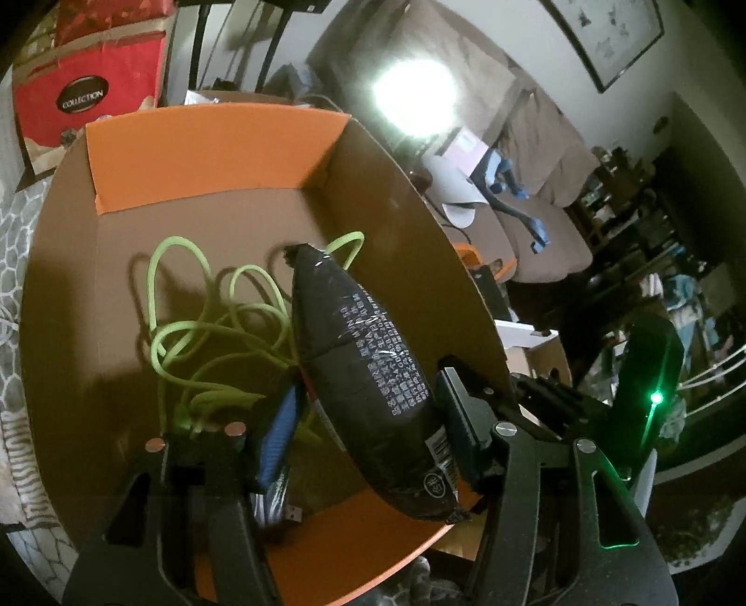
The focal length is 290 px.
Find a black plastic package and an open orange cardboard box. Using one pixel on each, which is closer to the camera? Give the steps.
Black plastic package: pixel (369, 373), depth ≈ 9.9 cm
Open orange cardboard box: pixel (210, 145), depth ≈ 18.1 cm
Compare the depths: 9.9 < 18.1
Closer: black plastic package
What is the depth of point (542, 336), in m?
0.40
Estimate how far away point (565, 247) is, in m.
1.28
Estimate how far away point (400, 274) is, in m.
0.23
